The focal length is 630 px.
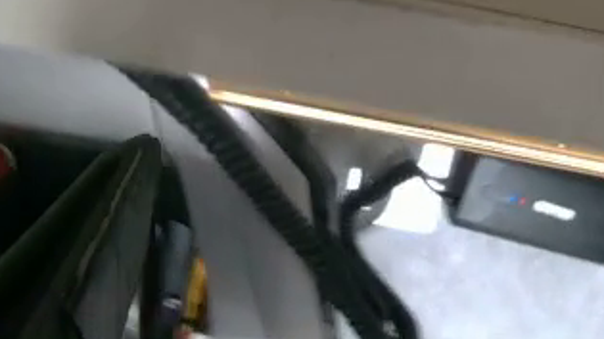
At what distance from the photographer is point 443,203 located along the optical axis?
686mm

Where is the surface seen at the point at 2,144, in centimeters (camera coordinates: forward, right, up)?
(44.5, -20.4, 1.7)

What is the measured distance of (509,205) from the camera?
25.37 inches

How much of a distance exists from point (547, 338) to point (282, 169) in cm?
49.3

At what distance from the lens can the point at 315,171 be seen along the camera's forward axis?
460 millimetres

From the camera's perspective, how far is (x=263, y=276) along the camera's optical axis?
1.548 ft

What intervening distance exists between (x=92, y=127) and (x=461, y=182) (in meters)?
0.377

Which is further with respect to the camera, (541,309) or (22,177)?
(541,309)

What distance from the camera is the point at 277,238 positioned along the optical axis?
0.457m

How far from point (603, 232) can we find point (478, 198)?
5.63 inches

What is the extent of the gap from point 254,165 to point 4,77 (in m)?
0.173

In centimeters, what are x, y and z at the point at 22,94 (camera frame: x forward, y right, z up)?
(43.2, -18.5, 4.9)

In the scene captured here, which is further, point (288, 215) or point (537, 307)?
point (537, 307)

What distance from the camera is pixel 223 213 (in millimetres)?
448

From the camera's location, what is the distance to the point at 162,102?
0.402m

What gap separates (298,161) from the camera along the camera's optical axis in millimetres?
450

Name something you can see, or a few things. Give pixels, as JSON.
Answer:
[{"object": "thin gold bar", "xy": [413, 127]}]
